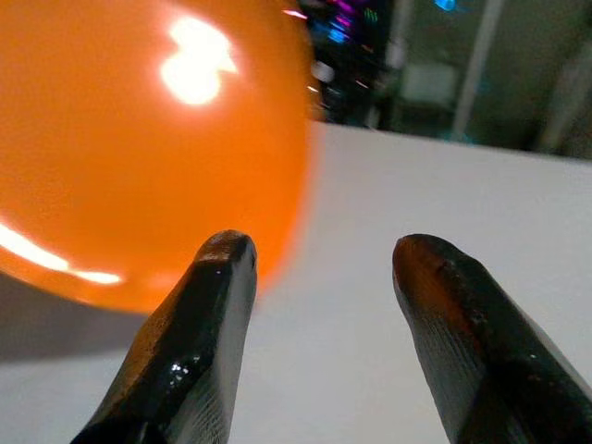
What's the distance from my viewpoint to the point at x=214, y=275? Give it in cm. Format: JSON
Answer: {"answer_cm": 7.4}
Given 6 centimetres, is the point at x=428, y=370 nearer the camera than that? Format: JSON
Answer: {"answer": false}
Range to the point at x=241, y=316? Give it in cm. Format: JSON
Answer: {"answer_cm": 8.1}
How far is the point at x=241, y=316 located from the point at x=229, y=421? Give it in cm. Format: JSON
Answer: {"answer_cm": 2.0}
What's the distance from my viewpoint to the point at x=242, y=240? Give it in cm. Format: JSON
Answer: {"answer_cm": 9.2}
So how far is the point at x=428, y=370 from the point at x=242, y=240? Give it in cm. Format: JSON
Answer: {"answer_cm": 5.2}
